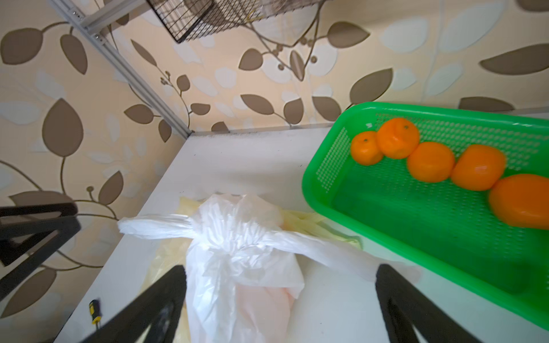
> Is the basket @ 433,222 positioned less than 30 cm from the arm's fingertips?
no
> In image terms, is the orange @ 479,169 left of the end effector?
no
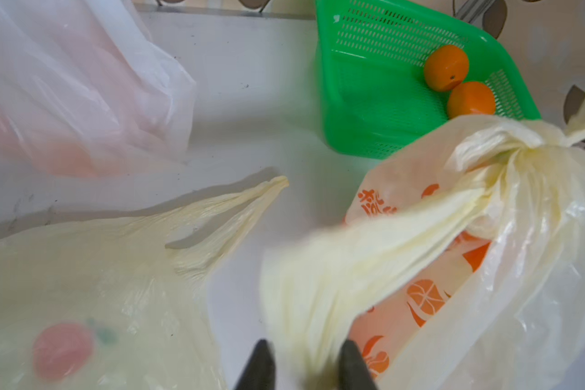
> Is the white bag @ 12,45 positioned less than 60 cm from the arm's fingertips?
yes
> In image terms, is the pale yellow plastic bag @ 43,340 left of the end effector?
yes
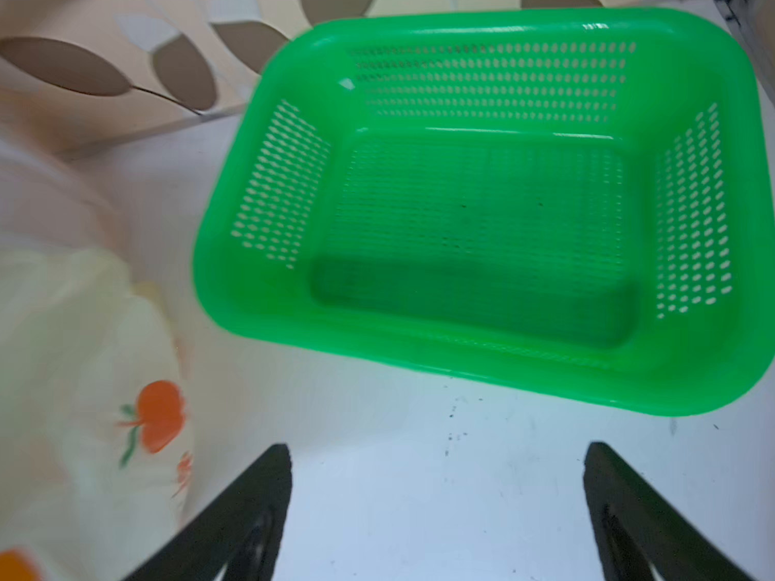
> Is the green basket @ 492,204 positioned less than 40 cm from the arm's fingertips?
yes
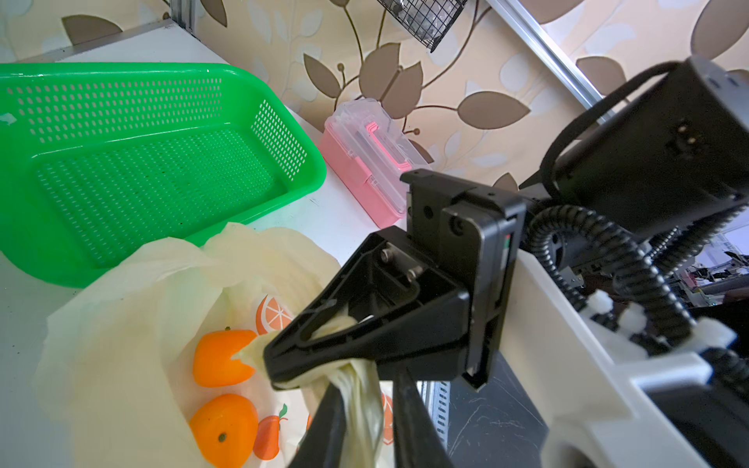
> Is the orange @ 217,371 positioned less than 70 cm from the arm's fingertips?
yes
